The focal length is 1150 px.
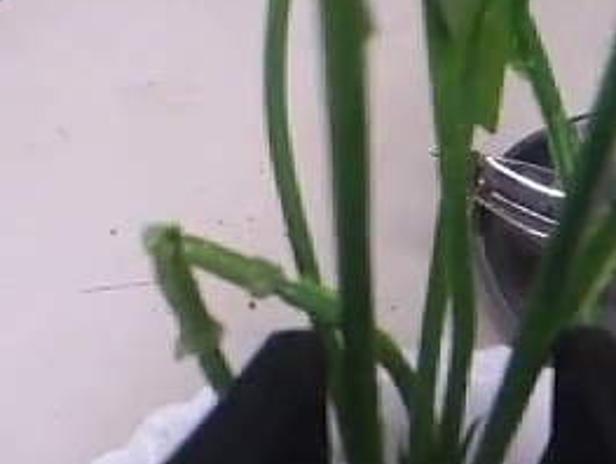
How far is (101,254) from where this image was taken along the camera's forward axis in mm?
388

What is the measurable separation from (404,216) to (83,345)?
0.122 m

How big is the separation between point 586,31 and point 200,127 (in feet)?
0.670

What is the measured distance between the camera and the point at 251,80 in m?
0.486

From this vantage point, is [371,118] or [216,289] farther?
[371,118]

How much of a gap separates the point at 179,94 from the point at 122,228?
0.093m

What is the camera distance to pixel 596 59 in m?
0.517

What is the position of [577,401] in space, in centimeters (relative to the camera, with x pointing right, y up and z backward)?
(2.3, -1.5, -10.0)

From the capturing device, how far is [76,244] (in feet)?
1.285

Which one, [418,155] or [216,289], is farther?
[418,155]

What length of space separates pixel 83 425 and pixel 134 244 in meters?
0.081

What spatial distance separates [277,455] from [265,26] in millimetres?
428

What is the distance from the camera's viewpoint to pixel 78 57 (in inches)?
19.56

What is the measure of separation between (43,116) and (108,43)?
6.5 cm

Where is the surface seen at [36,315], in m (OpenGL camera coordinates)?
(-0.081, -0.024, -0.363)

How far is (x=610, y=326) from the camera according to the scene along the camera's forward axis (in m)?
0.366

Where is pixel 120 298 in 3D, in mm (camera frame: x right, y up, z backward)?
(-57, -20, -370)

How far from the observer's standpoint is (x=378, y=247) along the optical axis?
0.398 meters

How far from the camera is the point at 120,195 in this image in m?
0.415

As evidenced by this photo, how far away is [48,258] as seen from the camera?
0.386 metres
